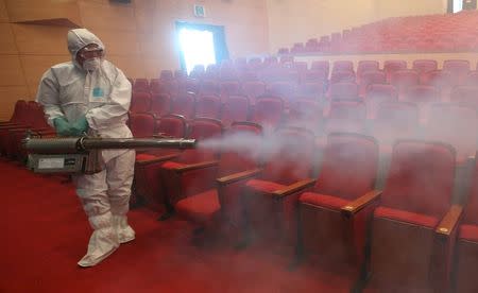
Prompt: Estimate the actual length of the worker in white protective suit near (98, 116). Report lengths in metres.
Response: Approx. 1.73 metres

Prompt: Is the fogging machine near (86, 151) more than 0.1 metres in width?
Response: Yes

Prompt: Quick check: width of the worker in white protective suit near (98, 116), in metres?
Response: Approx. 0.54 metres

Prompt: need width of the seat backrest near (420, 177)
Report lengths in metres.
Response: Approx. 0.49 metres

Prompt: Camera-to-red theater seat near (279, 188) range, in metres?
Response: Approx. 3.09 metres

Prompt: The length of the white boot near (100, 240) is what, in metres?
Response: Approx. 0.45 metres

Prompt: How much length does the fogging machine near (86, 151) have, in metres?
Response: Approx. 1.04 metres

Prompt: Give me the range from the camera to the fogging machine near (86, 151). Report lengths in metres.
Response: Approx. 2.50 metres

